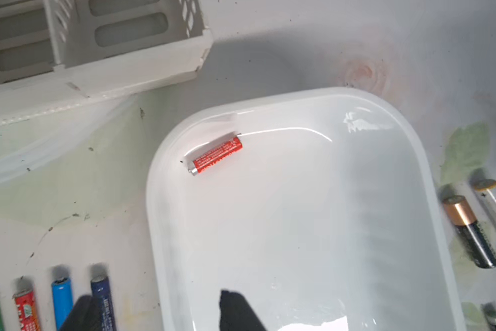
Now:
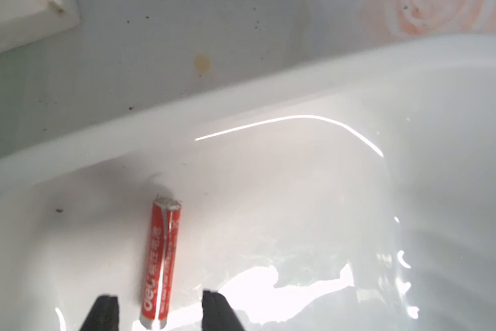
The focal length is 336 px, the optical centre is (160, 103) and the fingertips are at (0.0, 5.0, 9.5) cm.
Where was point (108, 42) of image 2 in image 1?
[208, 86]
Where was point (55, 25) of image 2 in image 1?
[189, 77]
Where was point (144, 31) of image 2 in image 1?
[225, 82]
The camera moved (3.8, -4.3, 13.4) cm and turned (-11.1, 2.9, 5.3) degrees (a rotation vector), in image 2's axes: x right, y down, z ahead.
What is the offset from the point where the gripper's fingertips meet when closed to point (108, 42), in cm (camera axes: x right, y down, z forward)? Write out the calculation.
Match in image 1: (208, 86)
Lens distortion: small
With the camera's turn undone = (208, 86) rotated by (11.1, -2.9, -5.3) degrees = (187, 16)
Shift in x = 187 - 108 = 79 px
Pixels from centre = 187 - 160 = 27 px
Depth = (focal length * move right - pixels from centre * move ahead) / shift = (336 * 3.8 - 27 * 13.4) / 79 = (1276.8 - 361.8) / 79 = 915 / 79 = 11.6 cm
Right of the camera = (x - centre x) * depth / focal length = (108 - 160) * 11.6 / 336 = -1.8 cm
Down from the camera = (y - centre y) * depth / focal length = (42 - 103) * 11.6 / 336 = -2.1 cm
From the fingertips = (right, down, depth) - fingertips = (-1.8, -2.1, 11.6) - (0.0, 5.0, 9.5) = (-1.8, -7.1, 2.1) cm
Between the fingers? no
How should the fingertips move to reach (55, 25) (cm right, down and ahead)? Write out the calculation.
Match in image 1: (189, 77)
Lens distortion: small
With the camera's turn undone = (189, 77) rotated by (11.1, -2.9, -5.3) degrees = (167, 8)
Shift in x = 167 - 55 = 112 px
Pixels from centre = 167 - 160 = 7 px
Depth = (focal length * move right - pixels from centre * move ahead) / shift = (336 * 3.8 - 7 * 13.4) / 112 = (1276.8 - 93.8) / 112 = 1183 / 112 = 10.6 cm
Right of the camera ~ -3.3 cm
Down from the camera ~ -2.3 cm
From the fingertips = (right, down, depth) - fingertips = (-3.3, -2.3, 10.6) - (0.0, 5.0, 9.5) = (-3.3, -7.3, 1.1) cm
Between the fingers? no
